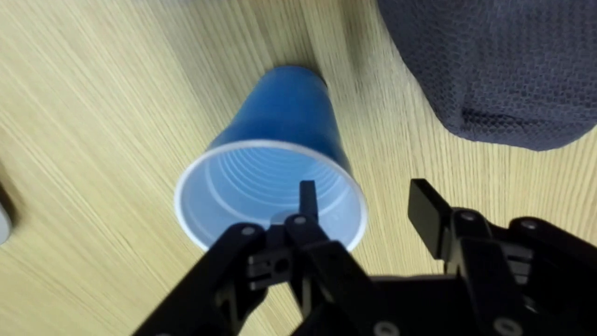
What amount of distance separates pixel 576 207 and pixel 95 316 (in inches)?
22.87

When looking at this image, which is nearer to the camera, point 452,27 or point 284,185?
point 452,27

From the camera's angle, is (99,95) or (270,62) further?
(99,95)

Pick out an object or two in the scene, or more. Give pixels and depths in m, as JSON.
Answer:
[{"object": "dark grey cloth", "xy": [504, 70], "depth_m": 0.207}]

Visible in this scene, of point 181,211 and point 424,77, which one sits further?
point 424,77

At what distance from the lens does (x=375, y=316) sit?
7.2 cm

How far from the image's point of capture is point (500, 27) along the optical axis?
0.582ft

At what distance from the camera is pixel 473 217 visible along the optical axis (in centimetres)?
11.9

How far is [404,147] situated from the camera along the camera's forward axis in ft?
0.907

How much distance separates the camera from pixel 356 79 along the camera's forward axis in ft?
0.800

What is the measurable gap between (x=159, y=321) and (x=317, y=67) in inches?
7.77

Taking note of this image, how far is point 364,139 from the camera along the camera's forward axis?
0.899ft

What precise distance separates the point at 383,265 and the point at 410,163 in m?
0.139

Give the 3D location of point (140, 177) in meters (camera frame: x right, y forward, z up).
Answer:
(-0.147, 0.311, -0.012)

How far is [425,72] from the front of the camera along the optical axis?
0.201 meters

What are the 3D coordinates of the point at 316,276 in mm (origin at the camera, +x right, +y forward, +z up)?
(4, 90, -30)

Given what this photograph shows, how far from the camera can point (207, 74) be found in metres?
0.248

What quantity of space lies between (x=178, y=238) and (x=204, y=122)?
0.502ft
